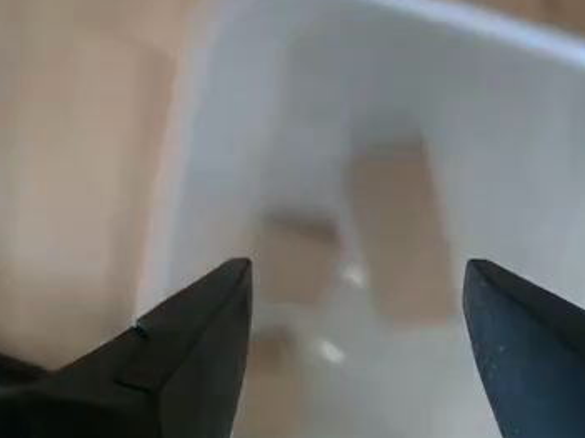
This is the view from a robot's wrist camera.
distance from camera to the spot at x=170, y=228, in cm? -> 24.0
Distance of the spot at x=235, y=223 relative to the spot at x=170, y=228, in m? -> 0.030
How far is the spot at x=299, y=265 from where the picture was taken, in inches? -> 9.2
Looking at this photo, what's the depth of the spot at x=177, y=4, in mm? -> 203
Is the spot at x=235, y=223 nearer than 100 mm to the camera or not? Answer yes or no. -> no
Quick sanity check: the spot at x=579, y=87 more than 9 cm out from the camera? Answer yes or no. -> yes
